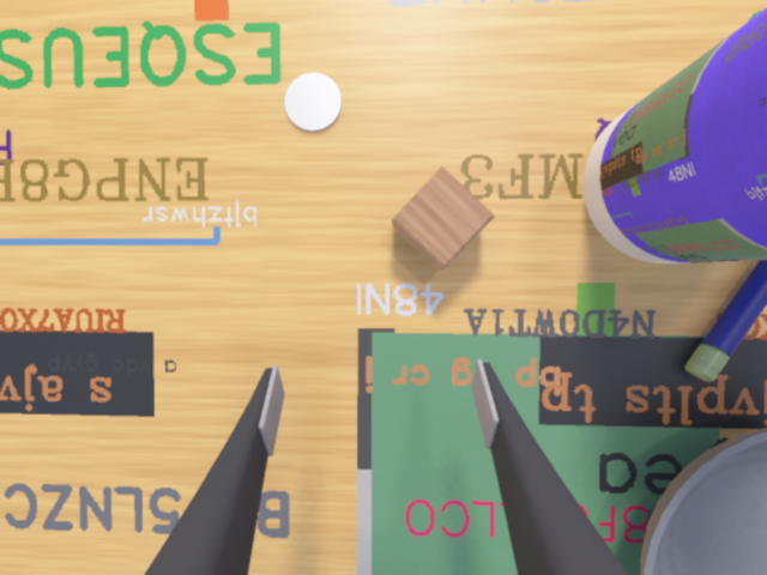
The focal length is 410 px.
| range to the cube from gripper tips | 6.5 centimetres |
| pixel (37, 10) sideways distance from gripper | left by 15.1 centimetres |
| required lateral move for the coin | left |
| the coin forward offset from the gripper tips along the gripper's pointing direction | 11.4 centimetres |
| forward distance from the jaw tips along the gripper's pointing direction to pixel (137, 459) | 2.6 centimetres |
